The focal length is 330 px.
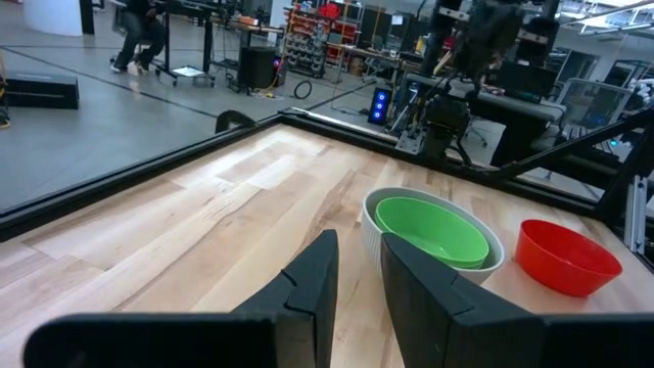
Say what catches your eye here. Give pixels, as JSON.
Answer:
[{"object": "pale grey-white round bowl", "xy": [373, 208]}]

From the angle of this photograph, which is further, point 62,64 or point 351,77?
point 351,77

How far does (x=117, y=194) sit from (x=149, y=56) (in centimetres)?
389.1

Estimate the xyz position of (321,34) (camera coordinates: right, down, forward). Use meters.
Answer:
(-0.108, -1.944, 4.165)

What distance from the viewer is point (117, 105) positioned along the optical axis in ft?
9.362

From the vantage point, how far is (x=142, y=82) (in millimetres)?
3498

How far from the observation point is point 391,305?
0.302ft

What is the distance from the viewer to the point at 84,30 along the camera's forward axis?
4483 mm

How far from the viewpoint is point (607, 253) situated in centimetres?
45.0

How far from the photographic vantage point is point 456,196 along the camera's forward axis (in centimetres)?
66.2

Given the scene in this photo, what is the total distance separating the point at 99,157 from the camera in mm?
2065

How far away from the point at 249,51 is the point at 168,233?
3.789m

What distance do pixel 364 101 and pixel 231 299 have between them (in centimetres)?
391.0

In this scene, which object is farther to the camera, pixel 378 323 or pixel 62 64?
pixel 62 64

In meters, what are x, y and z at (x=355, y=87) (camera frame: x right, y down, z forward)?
(0.333, -1.336, 4.388)

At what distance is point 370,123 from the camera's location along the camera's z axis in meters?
3.452

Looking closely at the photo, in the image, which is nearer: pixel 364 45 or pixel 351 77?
pixel 364 45

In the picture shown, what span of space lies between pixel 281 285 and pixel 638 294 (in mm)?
627
